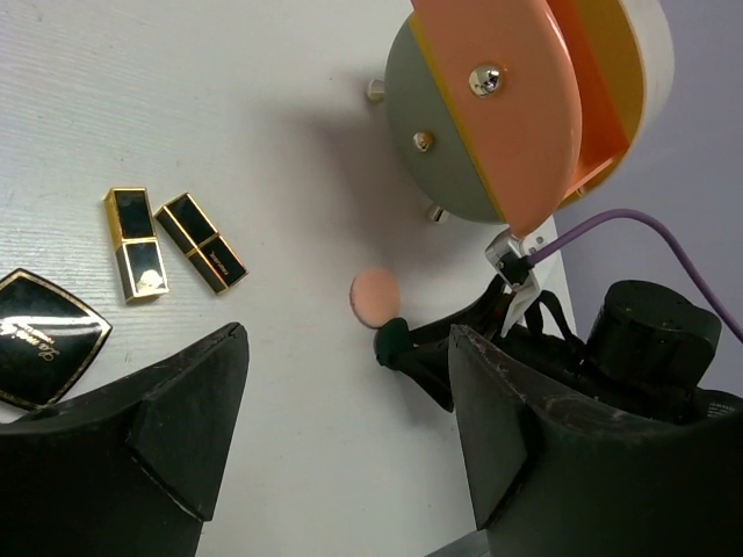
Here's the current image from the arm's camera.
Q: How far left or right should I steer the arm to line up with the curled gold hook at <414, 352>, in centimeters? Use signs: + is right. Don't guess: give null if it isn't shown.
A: null
